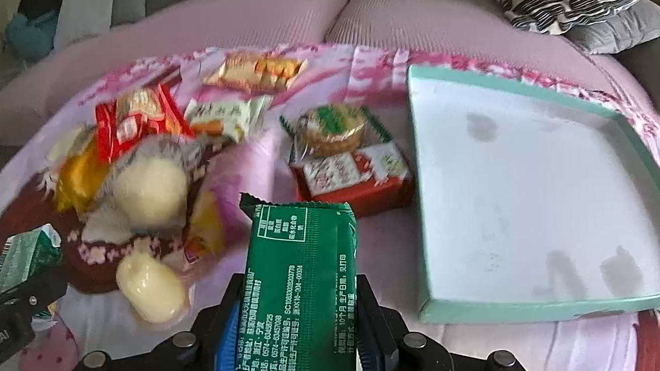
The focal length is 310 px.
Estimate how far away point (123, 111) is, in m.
0.214
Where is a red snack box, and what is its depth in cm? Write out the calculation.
Location: (371, 179)
Endpoints: (299, 198), (409, 170)
Span in pixels = √((409 − 299)² + (198 − 170)²) = 114 px
Real span ≈ 7.1 cm
Distance = focal length × real span / span in pixels = 310 × 7.1 / 114 = 19.3 cm
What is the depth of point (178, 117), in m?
0.249
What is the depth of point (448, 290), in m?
0.152
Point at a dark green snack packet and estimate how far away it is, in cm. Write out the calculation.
Location: (299, 294)
Endpoints: (243, 296), (355, 298)
Span in pixels = √((355 − 243)² + (298 − 296)²) = 112 px
Real span ≈ 3.9 cm
Distance = focal length × real span / span in pixels = 310 × 3.9 / 112 = 10.8 cm
